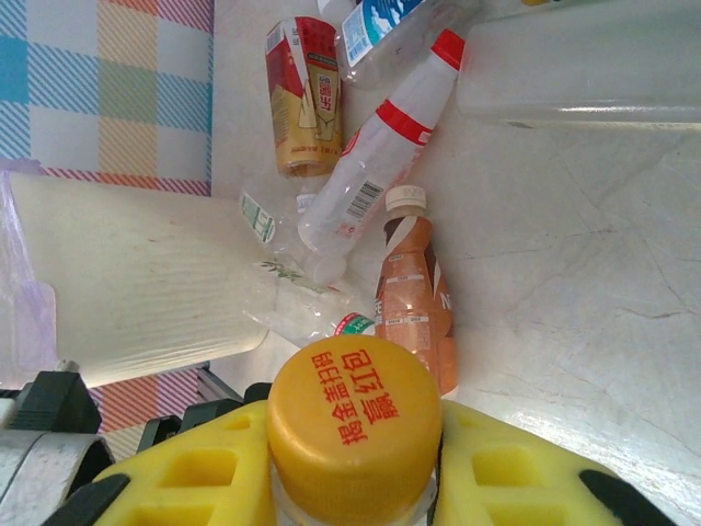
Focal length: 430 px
the surface at (438, 48) z distance from camera: 30.4 cm
sensor-to-yellow cap near (353, 422) distance: 7.2 cm
spatial distance the surface at (375, 103) to the surface at (323, 22): 9.7 cm
